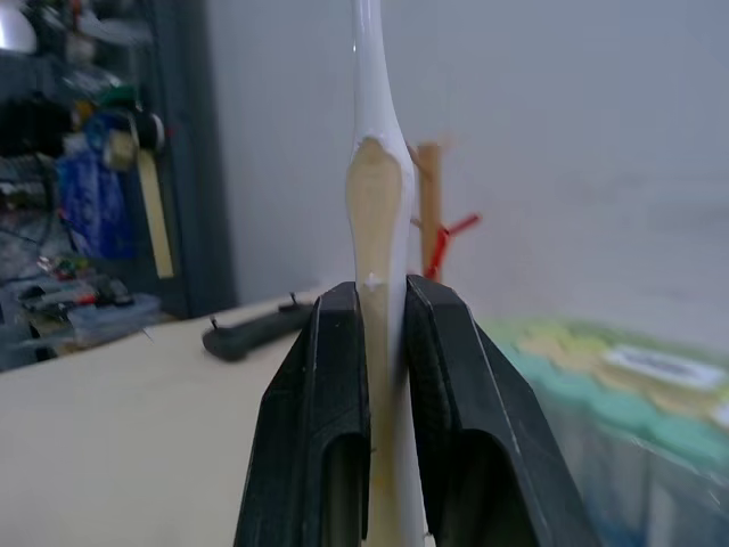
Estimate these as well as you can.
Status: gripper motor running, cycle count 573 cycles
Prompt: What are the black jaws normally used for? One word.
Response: Gripping

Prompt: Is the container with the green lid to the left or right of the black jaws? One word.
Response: Right

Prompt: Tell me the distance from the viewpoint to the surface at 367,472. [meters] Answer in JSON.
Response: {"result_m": 0.061}

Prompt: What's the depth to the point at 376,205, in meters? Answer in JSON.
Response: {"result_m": 0.088}

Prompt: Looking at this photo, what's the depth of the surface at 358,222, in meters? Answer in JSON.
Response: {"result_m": 0.089}

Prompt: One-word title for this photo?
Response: Grip

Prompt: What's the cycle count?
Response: The cycle count is 573 cycles.

